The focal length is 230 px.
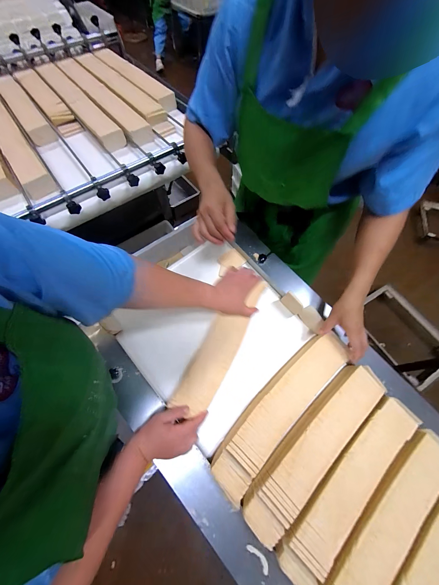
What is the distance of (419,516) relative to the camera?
0.416m

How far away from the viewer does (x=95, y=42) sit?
2.741 ft

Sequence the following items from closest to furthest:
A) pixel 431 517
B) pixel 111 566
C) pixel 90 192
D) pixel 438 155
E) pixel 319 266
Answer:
pixel 438 155 < pixel 431 517 < pixel 90 192 < pixel 319 266 < pixel 111 566

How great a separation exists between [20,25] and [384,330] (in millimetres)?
2222

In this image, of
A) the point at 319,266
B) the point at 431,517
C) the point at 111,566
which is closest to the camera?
the point at 431,517

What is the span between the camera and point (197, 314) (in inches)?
22.94

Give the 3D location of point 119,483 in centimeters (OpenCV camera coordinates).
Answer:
(-15.5, 29.5, 35.0)

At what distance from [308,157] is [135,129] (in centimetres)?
59.1

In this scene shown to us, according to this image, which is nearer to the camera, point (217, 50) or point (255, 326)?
point (217, 50)

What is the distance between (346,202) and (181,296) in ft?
1.394

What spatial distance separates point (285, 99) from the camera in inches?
14.20

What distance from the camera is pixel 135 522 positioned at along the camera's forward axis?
3.364 ft

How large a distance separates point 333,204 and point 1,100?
108.2 cm

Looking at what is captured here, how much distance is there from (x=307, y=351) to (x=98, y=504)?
0.462 m

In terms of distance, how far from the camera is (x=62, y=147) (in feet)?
2.353

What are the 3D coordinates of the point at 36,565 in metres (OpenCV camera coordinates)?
(-0.159, 0.238, 0.198)

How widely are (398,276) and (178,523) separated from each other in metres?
2.015

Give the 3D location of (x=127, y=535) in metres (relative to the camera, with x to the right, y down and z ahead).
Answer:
(-0.409, 1.078, 1.004)

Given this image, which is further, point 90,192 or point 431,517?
point 90,192

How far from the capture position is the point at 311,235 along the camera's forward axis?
622 mm

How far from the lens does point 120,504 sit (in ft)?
1.105

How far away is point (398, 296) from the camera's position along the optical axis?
1474 millimetres
